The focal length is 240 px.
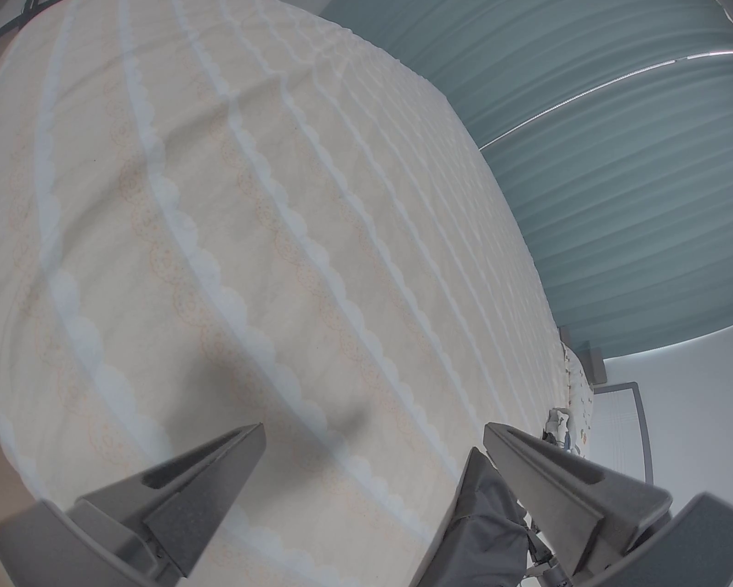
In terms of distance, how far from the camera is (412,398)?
20.3 cm

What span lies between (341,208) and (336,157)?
0.066 meters

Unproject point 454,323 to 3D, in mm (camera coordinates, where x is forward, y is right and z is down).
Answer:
(292, 113, 37)

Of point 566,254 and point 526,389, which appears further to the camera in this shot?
point 566,254

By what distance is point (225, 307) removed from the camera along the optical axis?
12.5cm

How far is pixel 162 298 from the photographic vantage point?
0.103m

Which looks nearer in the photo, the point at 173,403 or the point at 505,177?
the point at 173,403

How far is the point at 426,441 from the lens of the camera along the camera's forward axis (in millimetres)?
199

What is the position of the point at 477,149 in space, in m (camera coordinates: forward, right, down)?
(0.970, 0.515, -0.685)

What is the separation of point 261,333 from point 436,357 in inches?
7.18

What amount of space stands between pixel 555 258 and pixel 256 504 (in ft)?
5.727

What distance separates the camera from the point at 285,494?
0.356 feet

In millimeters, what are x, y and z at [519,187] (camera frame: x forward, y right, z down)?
(1212, 908, -652)

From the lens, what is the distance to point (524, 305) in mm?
624

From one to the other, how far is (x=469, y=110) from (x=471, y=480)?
1.679 m

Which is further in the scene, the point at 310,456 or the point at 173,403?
the point at 310,456

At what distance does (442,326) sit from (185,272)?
0.251m

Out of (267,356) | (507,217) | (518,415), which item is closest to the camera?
(267,356)

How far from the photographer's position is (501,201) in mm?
875

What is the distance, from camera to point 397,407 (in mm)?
188

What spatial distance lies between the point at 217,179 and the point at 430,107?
2.516 feet

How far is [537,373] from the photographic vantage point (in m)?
0.555

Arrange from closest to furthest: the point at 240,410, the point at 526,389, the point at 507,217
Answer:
the point at 240,410 → the point at 526,389 → the point at 507,217
